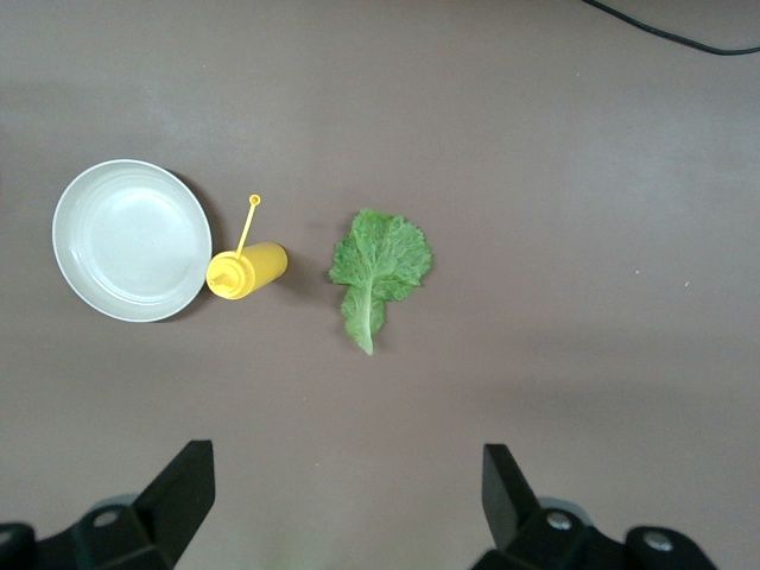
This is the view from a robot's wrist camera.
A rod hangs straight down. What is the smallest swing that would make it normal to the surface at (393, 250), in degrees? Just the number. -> 14
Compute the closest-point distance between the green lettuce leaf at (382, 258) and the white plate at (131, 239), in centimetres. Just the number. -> 15.0
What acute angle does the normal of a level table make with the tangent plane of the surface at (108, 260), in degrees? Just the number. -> 88
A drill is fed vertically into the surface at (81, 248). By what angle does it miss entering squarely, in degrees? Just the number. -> 25
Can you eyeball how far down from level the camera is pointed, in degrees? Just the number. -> 80
